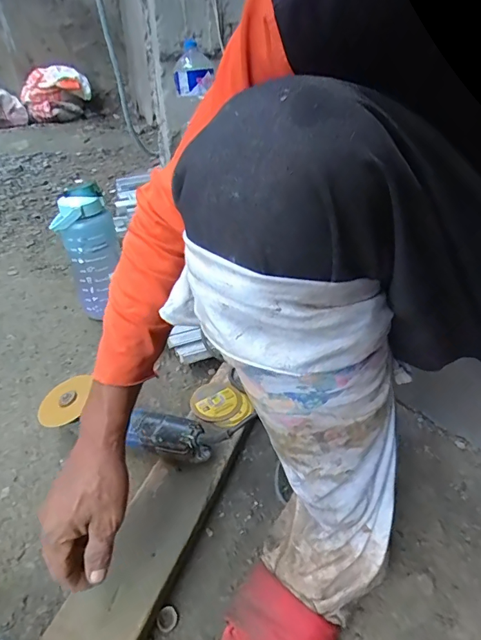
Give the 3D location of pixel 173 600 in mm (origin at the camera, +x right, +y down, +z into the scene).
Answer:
(-81, 336, 509)

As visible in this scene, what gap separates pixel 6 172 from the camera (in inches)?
76.16

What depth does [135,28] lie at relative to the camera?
7.326ft

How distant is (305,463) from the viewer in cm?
37.5

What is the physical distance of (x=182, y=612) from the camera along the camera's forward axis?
49.9 cm

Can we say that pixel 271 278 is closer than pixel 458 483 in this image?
Yes

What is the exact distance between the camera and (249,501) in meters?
0.612

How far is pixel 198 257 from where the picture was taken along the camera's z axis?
0.227 metres

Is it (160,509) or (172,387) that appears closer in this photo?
(160,509)

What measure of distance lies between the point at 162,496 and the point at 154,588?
0.364ft

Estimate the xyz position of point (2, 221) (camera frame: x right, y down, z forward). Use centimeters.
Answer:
(-83.4, -34.4, 148.6)

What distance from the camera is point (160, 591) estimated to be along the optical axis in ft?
1.566

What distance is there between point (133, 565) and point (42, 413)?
26.9 cm

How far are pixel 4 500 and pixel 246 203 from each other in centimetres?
63.6

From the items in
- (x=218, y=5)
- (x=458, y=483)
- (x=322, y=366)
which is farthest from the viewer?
(x=218, y=5)

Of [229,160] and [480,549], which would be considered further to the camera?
[480,549]

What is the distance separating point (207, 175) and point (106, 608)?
0.480 metres

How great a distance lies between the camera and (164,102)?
1.329 m

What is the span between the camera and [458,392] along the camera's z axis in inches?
25.04

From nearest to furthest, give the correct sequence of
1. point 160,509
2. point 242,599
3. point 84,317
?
point 242,599 → point 160,509 → point 84,317

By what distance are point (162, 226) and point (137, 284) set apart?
0.195 feet

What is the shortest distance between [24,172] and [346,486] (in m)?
2.029

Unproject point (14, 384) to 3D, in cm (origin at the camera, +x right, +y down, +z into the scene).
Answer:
(-43.3, 12.3, 81.3)
